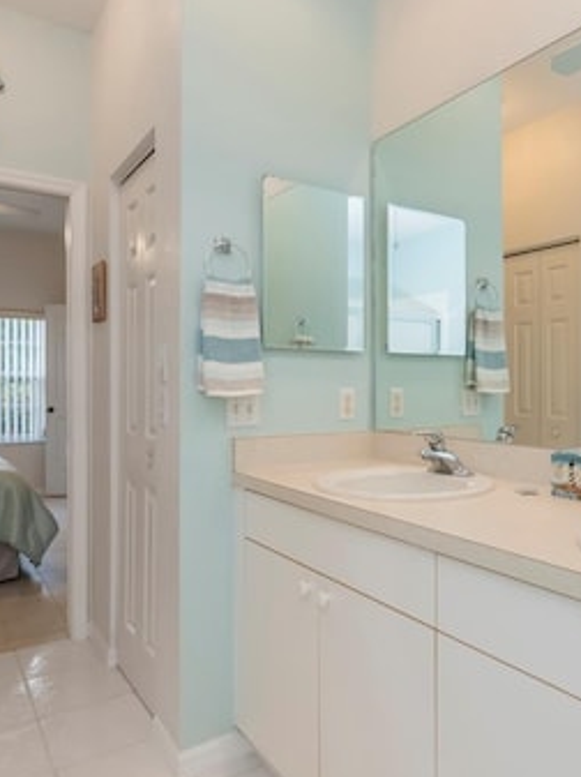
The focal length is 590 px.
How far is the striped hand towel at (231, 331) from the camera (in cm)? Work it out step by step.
Edges: (231, 281), (231, 397)
Actual span: about 34.9 cm
Apparent span = 397 - 281 = 116 px
Distance from the camera = focal length * actual span / apparent span = 590 * 34.9 / 116 = 177.5 cm
